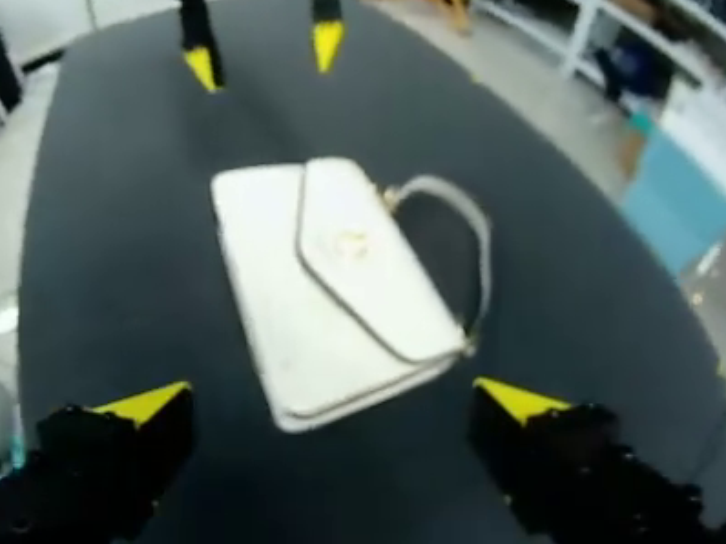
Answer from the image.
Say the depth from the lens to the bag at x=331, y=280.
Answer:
about 10.0 in
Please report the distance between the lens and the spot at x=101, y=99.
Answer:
about 17.7 in
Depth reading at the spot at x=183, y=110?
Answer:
about 17.4 in
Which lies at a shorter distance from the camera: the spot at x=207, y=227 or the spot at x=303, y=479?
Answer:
the spot at x=303, y=479
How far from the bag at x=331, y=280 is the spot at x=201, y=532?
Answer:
about 7.9 in
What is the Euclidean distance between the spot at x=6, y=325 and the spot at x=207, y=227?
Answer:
about 52.5 in
